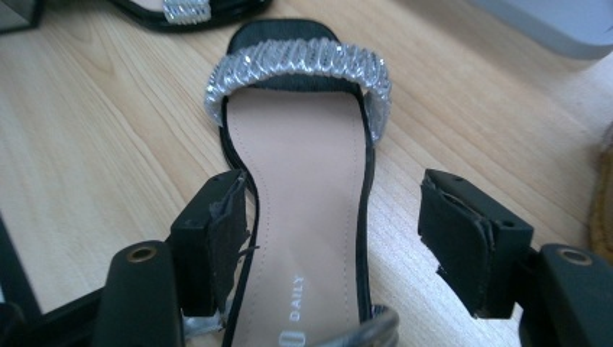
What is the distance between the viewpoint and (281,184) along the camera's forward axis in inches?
6.37

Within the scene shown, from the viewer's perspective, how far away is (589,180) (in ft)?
0.539

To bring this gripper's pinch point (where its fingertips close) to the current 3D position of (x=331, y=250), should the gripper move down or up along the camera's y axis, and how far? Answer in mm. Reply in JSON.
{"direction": "down", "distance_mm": 29}

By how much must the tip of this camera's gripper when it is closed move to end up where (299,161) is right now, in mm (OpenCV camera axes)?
(-12, -13, 54)

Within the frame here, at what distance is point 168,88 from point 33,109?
94 mm

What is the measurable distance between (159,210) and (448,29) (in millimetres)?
216

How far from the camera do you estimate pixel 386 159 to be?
178 millimetres

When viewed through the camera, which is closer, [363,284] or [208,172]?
[363,284]

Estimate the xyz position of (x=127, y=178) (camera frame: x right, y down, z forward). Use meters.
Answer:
(-0.106, 0.003, 0.186)

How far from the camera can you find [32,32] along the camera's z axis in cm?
24.1

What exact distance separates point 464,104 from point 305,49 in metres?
0.104

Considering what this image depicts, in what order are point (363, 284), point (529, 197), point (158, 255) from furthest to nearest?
point (529, 197), point (363, 284), point (158, 255)

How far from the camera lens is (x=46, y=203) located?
0.184m

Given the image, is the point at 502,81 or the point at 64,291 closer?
the point at 64,291

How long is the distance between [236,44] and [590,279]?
0.635ft

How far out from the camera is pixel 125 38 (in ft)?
0.758

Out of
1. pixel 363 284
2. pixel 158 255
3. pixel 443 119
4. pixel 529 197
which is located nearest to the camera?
pixel 158 255

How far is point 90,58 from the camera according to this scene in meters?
0.226

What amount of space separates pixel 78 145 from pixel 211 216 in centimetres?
17.7

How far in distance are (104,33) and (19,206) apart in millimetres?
135

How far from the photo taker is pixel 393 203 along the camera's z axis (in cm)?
16.8

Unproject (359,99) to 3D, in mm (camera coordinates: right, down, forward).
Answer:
(30, -41, 175)

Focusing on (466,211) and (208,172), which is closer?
(466,211)

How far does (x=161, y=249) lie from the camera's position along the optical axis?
0.067 metres

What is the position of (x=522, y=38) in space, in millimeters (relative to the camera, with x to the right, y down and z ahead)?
(141, -87, 202)

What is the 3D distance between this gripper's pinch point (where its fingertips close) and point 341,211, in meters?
0.044

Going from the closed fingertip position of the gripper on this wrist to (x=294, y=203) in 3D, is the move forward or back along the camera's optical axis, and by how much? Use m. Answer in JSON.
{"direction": "forward", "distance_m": 0.045}
